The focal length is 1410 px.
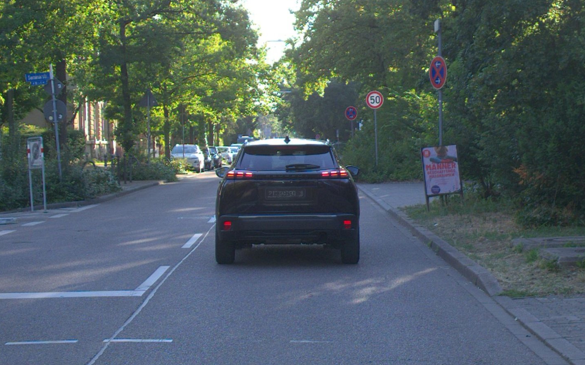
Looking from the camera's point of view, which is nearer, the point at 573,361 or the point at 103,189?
the point at 573,361

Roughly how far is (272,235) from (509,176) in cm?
867

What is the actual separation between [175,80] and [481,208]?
39.3 metres

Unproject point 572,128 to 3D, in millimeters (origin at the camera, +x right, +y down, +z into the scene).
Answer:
(3921, -757, 19616)

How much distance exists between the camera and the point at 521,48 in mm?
24820

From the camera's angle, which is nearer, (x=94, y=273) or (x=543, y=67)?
(x=94, y=273)

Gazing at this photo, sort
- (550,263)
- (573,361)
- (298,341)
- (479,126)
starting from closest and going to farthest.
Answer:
(573,361) < (298,341) < (550,263) < (479,126)

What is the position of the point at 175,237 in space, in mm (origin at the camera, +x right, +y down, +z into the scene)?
(-1894, 881, 22822)

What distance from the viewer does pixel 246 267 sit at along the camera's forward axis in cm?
1712

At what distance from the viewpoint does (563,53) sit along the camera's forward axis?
67.5 feet

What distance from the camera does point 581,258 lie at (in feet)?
49.1

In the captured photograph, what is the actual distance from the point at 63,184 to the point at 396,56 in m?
24.0

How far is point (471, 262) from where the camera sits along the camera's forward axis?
54.2ft

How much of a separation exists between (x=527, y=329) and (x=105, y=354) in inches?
141

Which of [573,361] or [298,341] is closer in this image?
[573,361]

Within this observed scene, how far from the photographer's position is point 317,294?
46.2ft

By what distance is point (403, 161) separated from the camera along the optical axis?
46763 millimetres

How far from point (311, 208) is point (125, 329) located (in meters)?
5.07

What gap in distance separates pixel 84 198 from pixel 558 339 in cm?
2600

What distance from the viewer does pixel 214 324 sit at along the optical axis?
11.9 m

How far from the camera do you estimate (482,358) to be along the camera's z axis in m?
10.0

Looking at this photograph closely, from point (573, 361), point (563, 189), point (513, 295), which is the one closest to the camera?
point (573, 361)

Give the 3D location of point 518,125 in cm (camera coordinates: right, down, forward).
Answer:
(389, -97, 2416)
